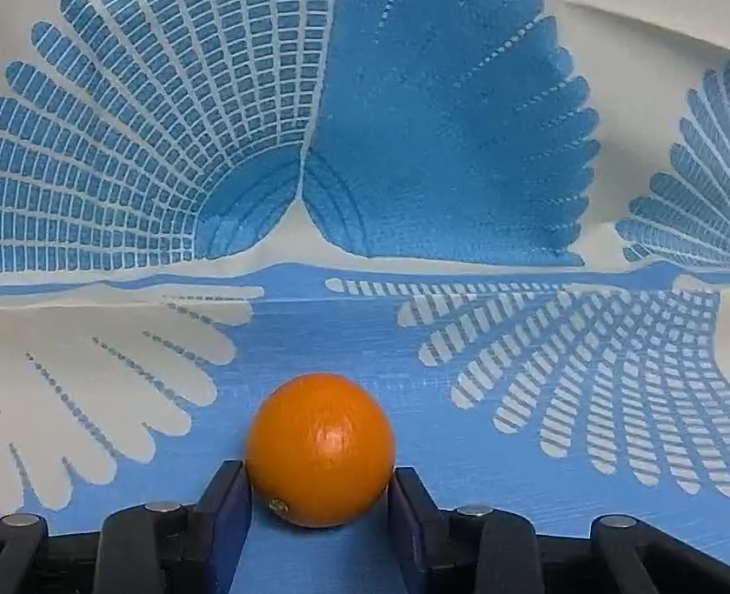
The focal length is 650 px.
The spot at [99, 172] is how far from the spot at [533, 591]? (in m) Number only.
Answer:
0.218
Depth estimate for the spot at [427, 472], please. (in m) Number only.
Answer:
0.175
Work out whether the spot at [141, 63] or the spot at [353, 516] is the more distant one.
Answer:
spot at [141, 63]
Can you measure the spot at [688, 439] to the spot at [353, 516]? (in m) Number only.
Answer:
0.120
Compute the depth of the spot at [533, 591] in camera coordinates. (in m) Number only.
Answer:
0.073
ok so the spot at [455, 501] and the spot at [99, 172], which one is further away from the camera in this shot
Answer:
spot at [99, 172]
